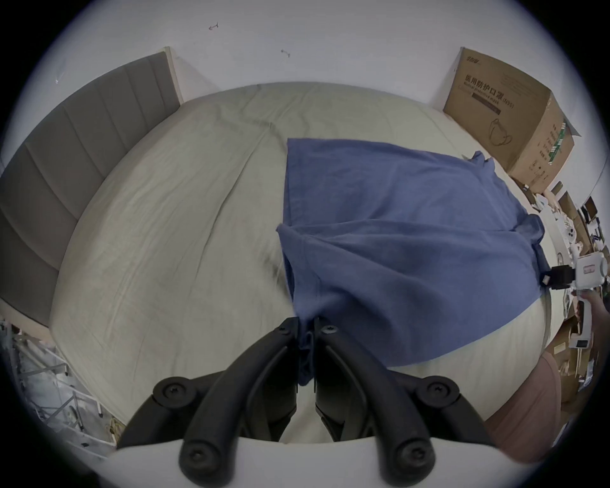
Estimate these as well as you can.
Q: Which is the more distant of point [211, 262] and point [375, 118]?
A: point [375, 118]
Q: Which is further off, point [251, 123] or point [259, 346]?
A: point [251, 123]
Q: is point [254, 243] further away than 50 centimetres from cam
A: no
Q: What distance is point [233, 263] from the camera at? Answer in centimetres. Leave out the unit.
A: 17.5
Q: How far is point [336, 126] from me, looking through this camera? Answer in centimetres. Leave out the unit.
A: 33.7
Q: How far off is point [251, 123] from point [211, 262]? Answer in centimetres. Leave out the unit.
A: 34.7
